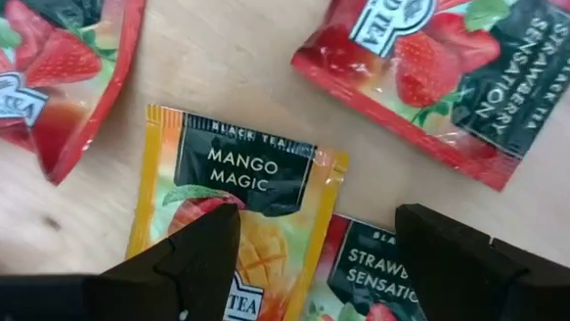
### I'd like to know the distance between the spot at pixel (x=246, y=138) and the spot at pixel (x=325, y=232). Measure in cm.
About 4.2 centimeters.

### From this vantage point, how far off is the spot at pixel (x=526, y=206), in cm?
It's about 10.4 centimeters away.

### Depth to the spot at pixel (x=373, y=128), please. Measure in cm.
10.3 centimeters, roughly.

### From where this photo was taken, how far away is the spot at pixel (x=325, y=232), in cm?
Approximately 10.9 centimeters.

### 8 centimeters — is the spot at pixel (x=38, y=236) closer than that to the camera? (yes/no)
no

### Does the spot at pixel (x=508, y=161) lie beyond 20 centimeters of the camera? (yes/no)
no

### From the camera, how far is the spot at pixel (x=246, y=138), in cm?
Depth: 10.2 centimeters.

